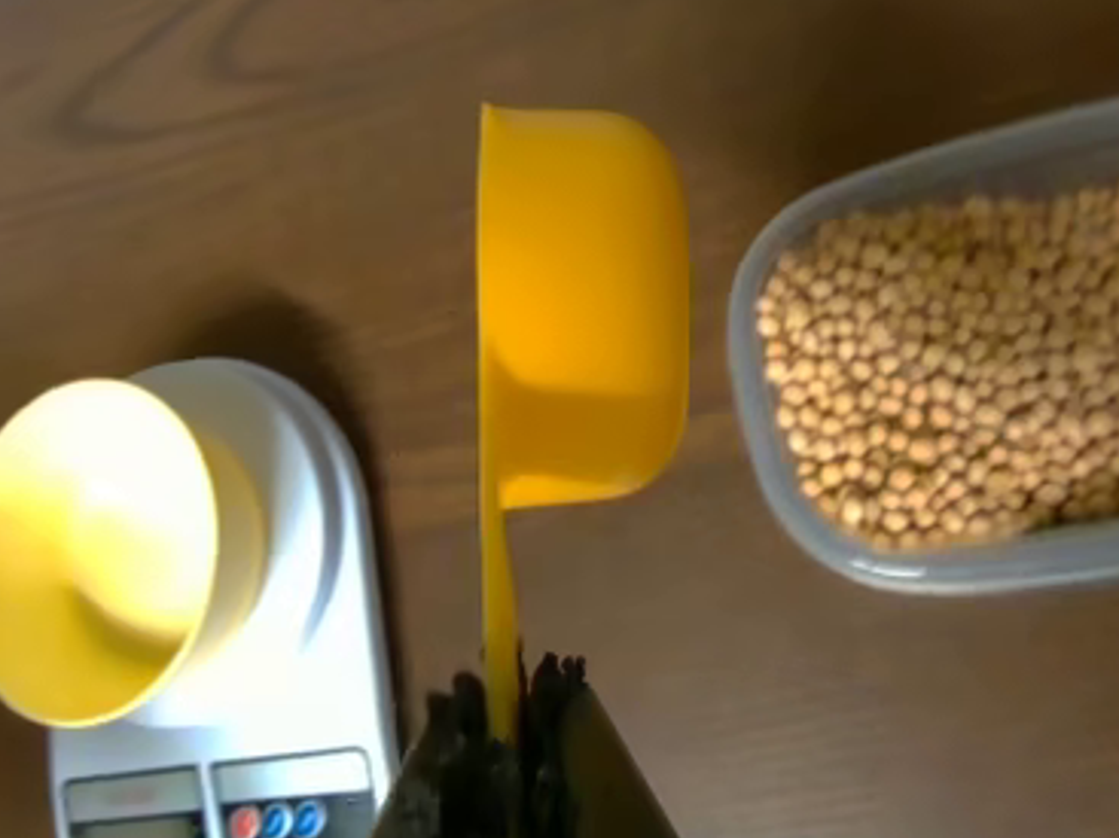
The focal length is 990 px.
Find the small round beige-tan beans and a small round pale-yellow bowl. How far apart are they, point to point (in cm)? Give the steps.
Small round beige-tan beans: pixel (1044, 358), depth ≈ 27.6 cm
Small round pale-yellow bowl: pixel (99, 550), depth ≈ 38.4 cm
Difference in the image plane ≈ 31.4 cm
Depth difference = 38.4 − 27.6 = 10.8 cm
Straight-line distance = √(difference in the image plane² + depth difference²) = √(31.4² + 10.8²) = 33.2 cm
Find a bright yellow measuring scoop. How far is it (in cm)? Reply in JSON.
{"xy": [580, 300], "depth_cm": 10.8}
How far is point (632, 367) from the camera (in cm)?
10.9
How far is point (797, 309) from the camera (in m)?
0.28
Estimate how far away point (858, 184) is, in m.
0.28
